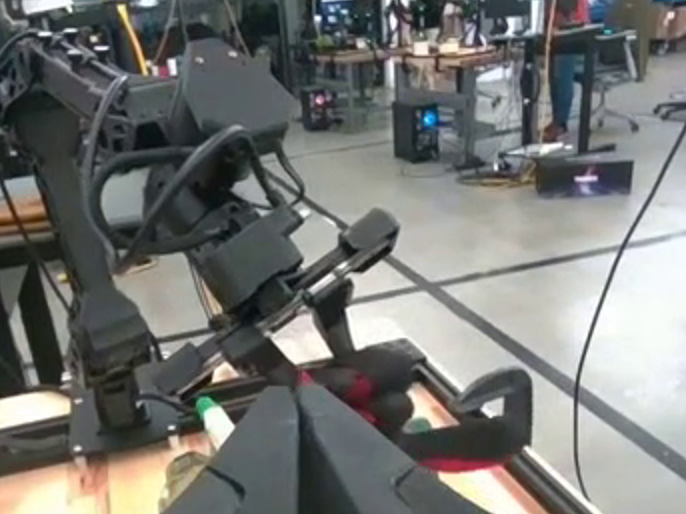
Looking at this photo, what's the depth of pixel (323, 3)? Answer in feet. 20.3 ft.
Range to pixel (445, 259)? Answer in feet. Looks like 12.0 ft.
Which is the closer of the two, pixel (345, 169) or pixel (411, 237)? Pixel (411, 237).
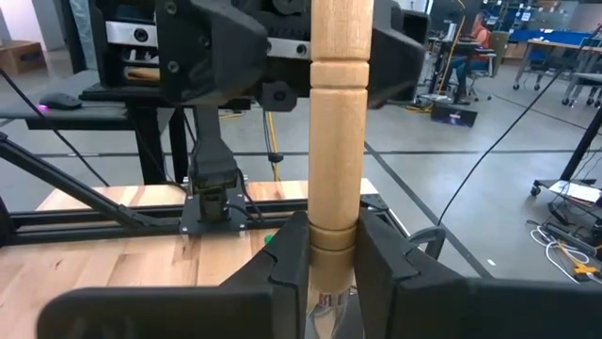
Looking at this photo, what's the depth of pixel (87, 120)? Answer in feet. 3.0 ft.
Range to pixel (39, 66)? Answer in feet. Looks like 15.2 ft.
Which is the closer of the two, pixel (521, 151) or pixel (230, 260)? Pixel (230, 260).
